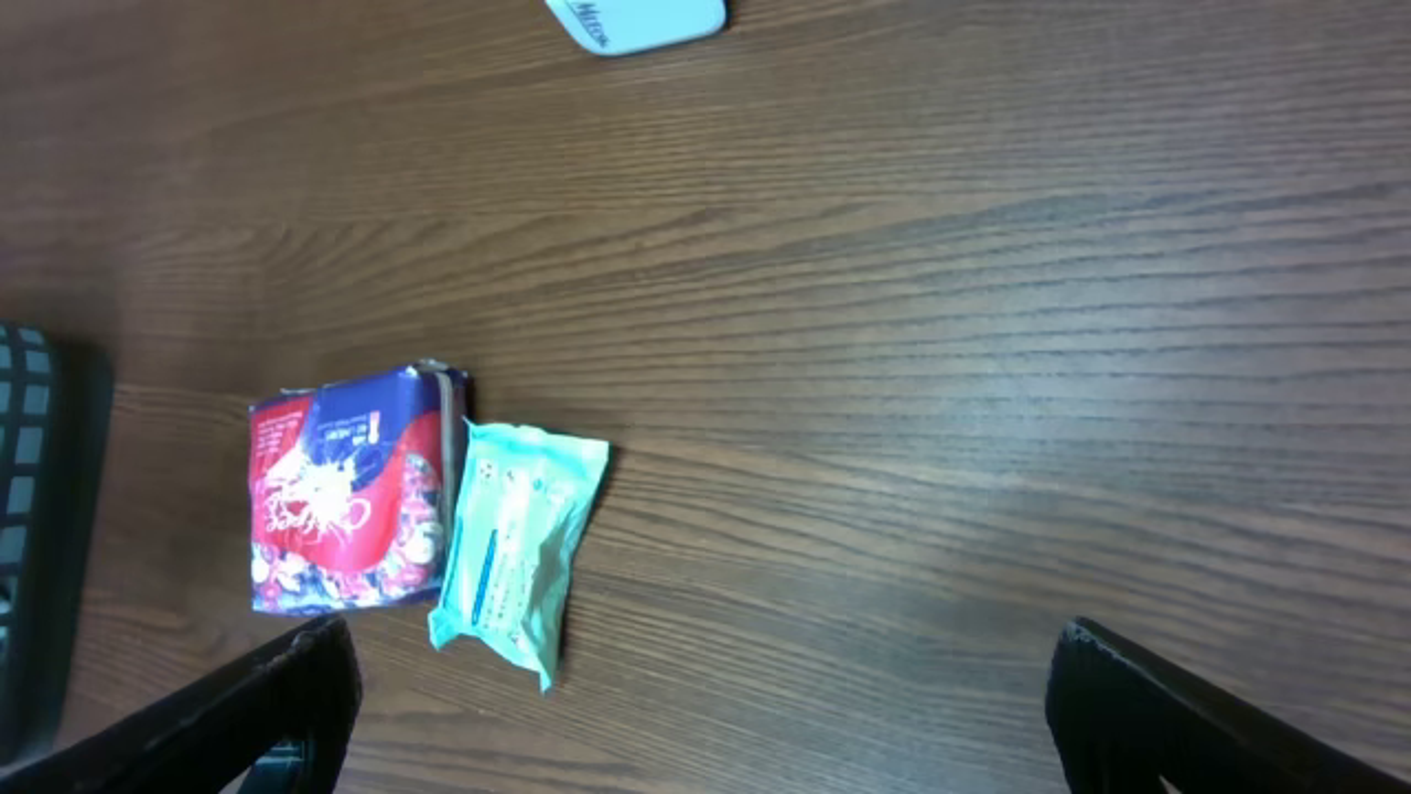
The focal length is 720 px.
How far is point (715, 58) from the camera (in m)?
0.377
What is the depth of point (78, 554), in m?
0.561
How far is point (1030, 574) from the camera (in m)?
0.292
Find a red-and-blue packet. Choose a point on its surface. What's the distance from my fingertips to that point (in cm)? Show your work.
Where the fingertips would meet: pixel (697, 656), depth: about 9.5 cm
Red-and-blue packet: pixel (360, 440), depth: about 37.6 cm
Forward = object depth - fingertip depth = 37.6 - 9.5 = 28.1 cm
Right of the fingertips: about -17.8 cm
Down from the fingertips: about -1.0 cm
Total distance = sqrt(forward^2 + right^2 + down^2) = sqrt(28.1^2 + (-17.8)^2 + (-1.0)^2) = 33.3 cm
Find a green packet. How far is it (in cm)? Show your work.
Pixel: (532, 475)
Opposite edges: (496, 648), (540, 430)
Size in the image = sqrt((540 - 496)^2 + (648 - 430)^2) = 222 px
Real size: about 11.4 cm
Distance from the camera = focal length * real size / size in the image = 720 * 11.4 / 222 = 37.0 cm
